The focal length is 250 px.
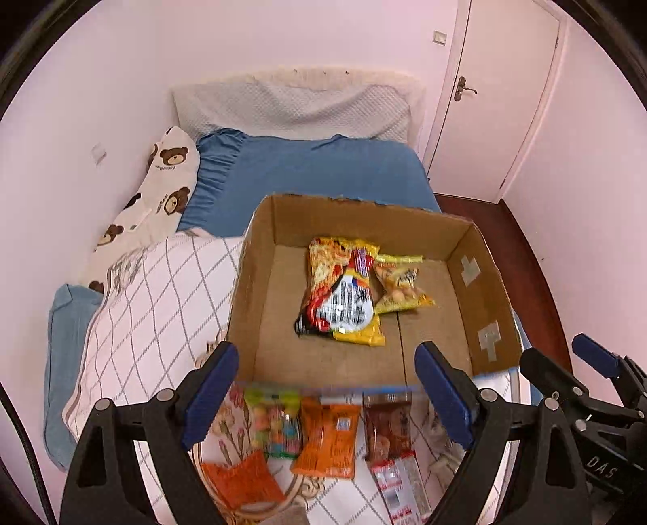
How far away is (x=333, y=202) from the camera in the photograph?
13.45 inches

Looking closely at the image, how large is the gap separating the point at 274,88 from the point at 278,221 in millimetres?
1285

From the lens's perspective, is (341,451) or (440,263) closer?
(341,451)

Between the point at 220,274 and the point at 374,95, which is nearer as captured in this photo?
the point at 220,274

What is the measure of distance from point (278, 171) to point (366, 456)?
1210mm

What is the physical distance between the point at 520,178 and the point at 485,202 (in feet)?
1.464

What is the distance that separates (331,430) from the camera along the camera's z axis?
0.263 meters

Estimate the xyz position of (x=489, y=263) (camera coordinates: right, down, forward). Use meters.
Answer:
(0.250, -0.016, 0.318)

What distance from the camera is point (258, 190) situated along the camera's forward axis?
1.071 meters

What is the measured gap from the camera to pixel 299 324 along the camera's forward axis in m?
0.323

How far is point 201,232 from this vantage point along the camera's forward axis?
0.518 metres

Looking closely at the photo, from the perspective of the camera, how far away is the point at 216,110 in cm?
119.3

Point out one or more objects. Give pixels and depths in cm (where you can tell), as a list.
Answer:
- brown packet (388, 424): 27.0 cm
- red-white packet (400, 484)
- open cardboard box (481, 290): 33.0 cm
- white checked bedspread (153, 307): 34.4 cm
- quilted headboard cushion (290, 104): 121.3 cm
- small yellow snack bag (400, 283): 35.0 cm

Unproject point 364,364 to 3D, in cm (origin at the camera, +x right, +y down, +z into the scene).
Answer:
(5.3, 12.0, 31.3)

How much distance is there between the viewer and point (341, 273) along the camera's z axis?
1.140ft

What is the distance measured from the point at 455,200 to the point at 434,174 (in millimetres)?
320

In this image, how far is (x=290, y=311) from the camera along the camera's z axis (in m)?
0.345
